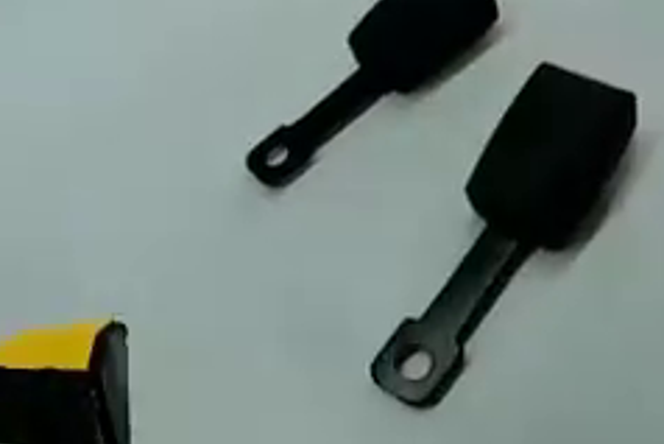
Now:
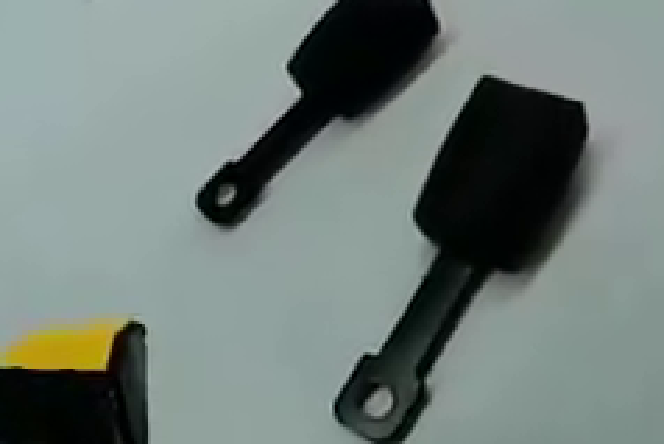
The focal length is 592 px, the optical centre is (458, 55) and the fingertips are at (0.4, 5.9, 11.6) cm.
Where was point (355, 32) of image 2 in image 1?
[416, 12]
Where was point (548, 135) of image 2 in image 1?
[599, 123]
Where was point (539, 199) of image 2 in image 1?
[586, 183]
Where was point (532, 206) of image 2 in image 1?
[579, 189]
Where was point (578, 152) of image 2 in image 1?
[627, 141]
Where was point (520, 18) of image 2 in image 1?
[577, 11]
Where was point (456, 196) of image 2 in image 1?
[506, 175]
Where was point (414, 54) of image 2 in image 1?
[472, 37]
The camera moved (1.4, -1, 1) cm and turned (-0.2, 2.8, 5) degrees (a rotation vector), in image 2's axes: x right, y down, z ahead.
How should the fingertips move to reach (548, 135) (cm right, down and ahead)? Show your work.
Same point in image 1: (599, 123)
Lens distortion: too large to triangulate
Depth ≈ 23.1 cm
Right of the camera = (x − centre x) × depth ÷ focal length = (548 − 458) × 23.1 ÷ 592 = 3.5 cm
Down from the camera = (y − centre y) × depth ÷ focal length = (135 − 55) × 23.1 ÷ 592 = 3.1 cm
From the fingertips = (right, down, depth) − fingertips = (3.5, 3.1, 23.1) − (0.4, 5.9, 11.6) = (3.1, -2.8, 11.5) cm
If I closed now, would that point be between the fingertips? no
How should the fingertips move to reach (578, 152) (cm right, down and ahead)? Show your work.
Same point in image 1: (627, 141)
Lens distortion: small
Corrected for the turn = (627, 141) rotated by (0.2, -2.8, -5) degrees = (603, 124)
Parallax in y = 124 − 152 = -28 px
Pixels from centre = 124 − 55 = 69 px
Depth = (focal length × move down − pixels from centre × move ahead) ÷ parallax = (592 × (-1) − 69 × 1) ÷ (-28) = (-592 − 69) ÷ (-28) = -661 ÷ (-28) = 23.6 cm
Right of the camera ≈ 4.9 cm
Down from the camera ≈ 4.0 cm
From the fingertips = (right, down, depth) − fingertips = (4.9, 4.0, 23.6) − (0.4, 5.9, 11.6) = (4.5, -1.9, 12.0) cm
If I closed now, would that point be between the fingertips? no
